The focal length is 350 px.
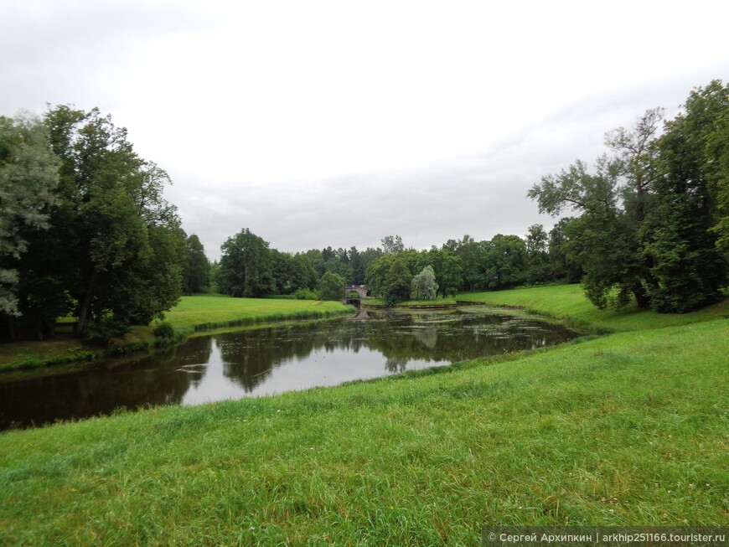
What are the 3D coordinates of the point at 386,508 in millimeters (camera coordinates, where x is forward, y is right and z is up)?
(3783, 237, -2512)

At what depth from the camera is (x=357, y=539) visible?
3.38 m

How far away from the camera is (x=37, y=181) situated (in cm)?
1802

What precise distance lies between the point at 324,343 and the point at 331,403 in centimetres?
2254

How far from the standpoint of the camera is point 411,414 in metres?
7.53

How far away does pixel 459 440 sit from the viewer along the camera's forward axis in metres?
5.58

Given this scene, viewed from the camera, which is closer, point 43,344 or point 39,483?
point 39,483

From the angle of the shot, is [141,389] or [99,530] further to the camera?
[141,389]

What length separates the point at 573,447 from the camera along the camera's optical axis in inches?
192

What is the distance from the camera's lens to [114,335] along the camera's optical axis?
26375 millimetres

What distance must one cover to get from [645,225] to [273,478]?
30532 mm

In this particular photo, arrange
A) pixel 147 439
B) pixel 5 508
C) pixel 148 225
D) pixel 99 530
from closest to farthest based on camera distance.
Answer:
pixel 99 530
pixel 5 508
pixel 147 439
pixel 148 225

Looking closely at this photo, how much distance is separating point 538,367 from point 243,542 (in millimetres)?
11641

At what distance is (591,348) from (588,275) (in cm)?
1538

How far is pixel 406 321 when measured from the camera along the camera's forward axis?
160 feet

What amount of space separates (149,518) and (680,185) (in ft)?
109

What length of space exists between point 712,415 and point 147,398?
1909 centimetres

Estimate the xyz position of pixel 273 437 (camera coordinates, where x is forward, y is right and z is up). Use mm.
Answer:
(6703, -1718, -3104)

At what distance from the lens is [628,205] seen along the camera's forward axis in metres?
28.6

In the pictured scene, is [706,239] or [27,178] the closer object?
[27,178]

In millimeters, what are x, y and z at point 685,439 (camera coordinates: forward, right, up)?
(4848, 4393, -2268)

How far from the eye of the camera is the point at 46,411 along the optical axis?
1462cm

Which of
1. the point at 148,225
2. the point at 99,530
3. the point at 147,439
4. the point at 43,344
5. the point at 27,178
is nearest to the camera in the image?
the point at 99,530
